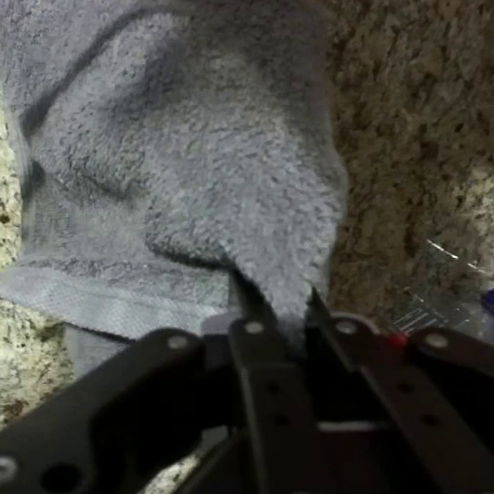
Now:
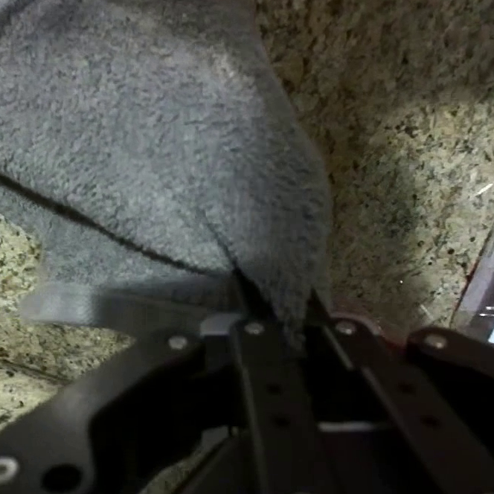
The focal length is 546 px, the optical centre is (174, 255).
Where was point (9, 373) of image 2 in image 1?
hidden
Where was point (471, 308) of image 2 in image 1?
out of view
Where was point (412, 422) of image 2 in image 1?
on the gripper
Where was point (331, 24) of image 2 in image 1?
[461, 5]
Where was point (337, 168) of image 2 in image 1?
out of view
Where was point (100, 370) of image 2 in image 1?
on the gripper
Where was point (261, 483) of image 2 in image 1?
on the gripper
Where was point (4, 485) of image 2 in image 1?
on the gripper
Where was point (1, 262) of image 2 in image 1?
hidden
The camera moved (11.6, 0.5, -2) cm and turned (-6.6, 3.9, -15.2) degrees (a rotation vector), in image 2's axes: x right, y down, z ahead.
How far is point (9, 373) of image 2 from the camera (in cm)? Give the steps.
In image 1: hidden, so can't triangulate
Depth ≈ 45.0 cm
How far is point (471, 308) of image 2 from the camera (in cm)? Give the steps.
In image 1: out of view, so can't triangulate
Depth ≈ 56.6 cm
